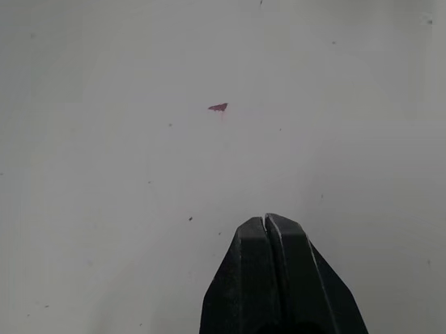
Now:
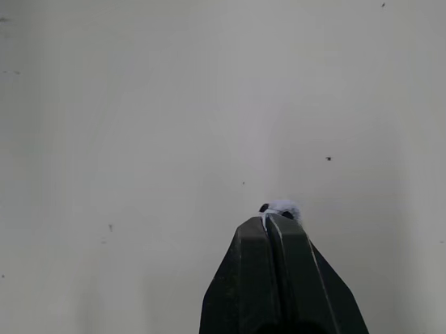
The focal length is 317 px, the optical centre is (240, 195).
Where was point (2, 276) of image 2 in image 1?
out of view
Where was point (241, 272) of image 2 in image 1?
on the gripper
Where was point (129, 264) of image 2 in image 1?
out of view
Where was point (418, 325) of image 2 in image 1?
out of view
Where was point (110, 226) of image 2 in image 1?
out of view
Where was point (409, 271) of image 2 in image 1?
out of view
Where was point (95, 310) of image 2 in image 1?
out of view
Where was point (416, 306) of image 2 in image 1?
out of view
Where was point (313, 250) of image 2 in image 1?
on the gripper
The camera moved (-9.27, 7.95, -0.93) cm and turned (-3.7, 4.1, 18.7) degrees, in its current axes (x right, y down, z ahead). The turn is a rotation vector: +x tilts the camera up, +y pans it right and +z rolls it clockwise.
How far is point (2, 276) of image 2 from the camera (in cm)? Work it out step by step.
Match in image 1: out of view, so can't triangulate
Estimated depth ≈ 12.6 cm
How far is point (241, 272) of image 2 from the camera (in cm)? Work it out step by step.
Match in image 1: it moves with the camera, so can't triangulate
Estimated depth ≈ 6.7 cm
